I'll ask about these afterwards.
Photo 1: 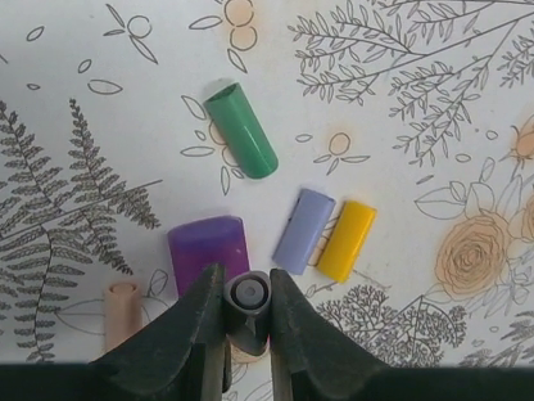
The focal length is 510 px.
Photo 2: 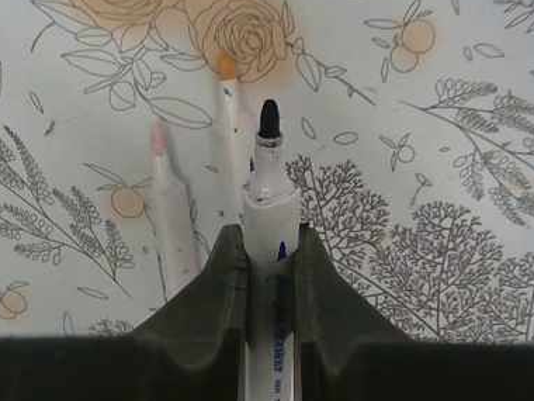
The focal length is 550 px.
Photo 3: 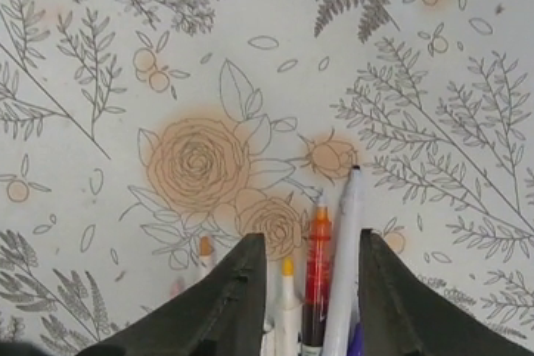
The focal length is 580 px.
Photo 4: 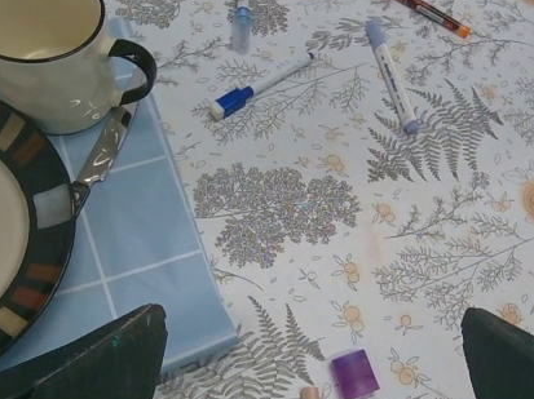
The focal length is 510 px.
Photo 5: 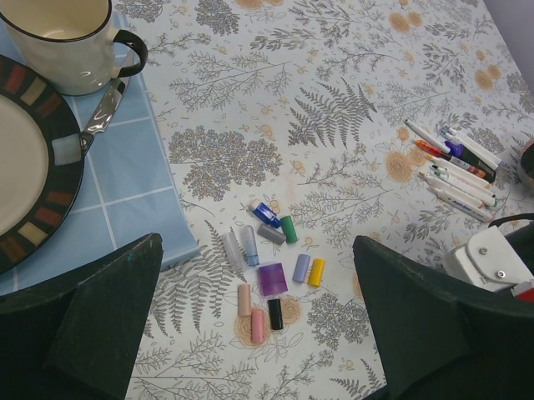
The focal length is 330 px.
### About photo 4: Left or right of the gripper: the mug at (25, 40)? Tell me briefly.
Left, I think.

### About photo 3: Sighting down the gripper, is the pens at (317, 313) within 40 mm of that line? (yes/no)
no

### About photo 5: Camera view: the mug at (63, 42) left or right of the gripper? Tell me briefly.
Left.

